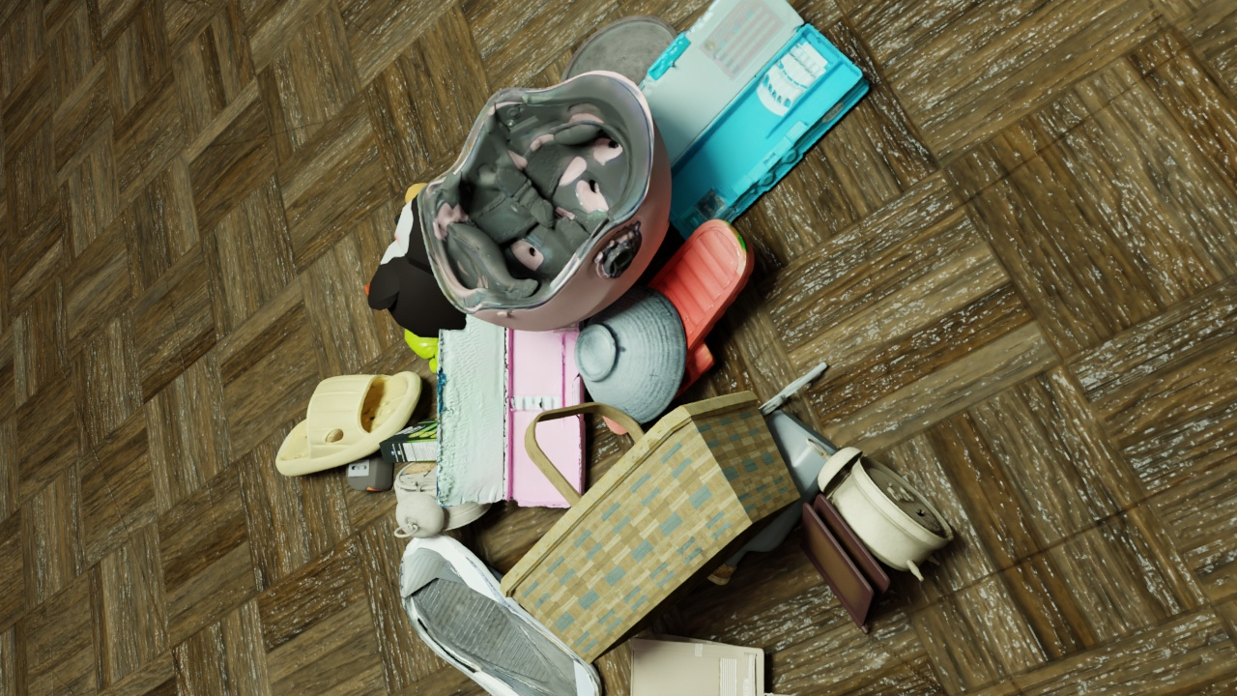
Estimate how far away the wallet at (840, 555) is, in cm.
72.0
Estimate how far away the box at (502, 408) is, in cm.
92.0
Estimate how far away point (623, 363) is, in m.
0.823
